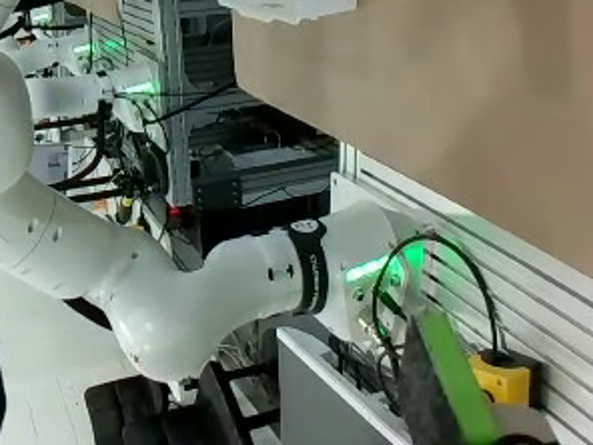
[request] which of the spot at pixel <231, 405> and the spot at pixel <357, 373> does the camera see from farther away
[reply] spot at pixel <231, 405>
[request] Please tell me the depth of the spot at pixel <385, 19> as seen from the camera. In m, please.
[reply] 0.68
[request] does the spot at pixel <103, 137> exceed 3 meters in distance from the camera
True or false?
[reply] False
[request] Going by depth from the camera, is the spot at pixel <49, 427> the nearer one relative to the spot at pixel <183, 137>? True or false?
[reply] False
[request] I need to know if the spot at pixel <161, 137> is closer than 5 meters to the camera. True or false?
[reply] True
